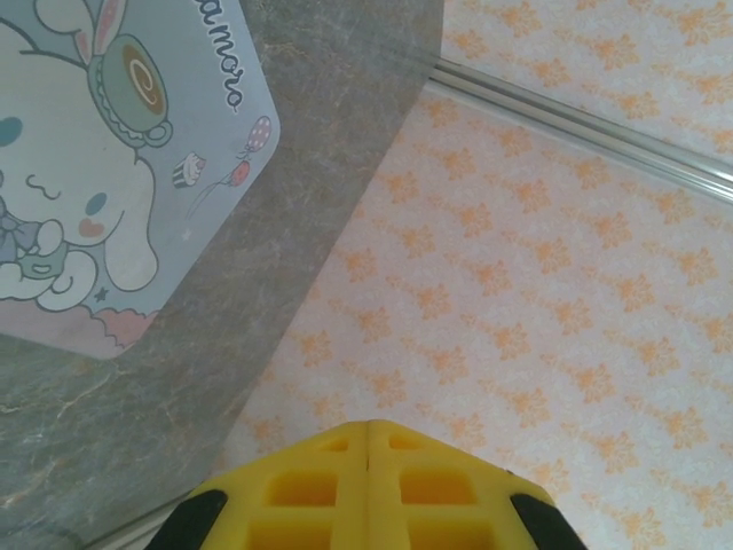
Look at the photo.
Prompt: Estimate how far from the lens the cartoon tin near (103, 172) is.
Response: About 135 mm.

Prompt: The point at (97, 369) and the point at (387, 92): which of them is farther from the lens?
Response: The point at (387, 92).

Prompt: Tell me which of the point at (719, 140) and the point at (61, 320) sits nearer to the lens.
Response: The point at (61, 320).

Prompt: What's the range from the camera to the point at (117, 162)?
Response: About 137 mm.

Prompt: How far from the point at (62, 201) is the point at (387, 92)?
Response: About 482 mm.

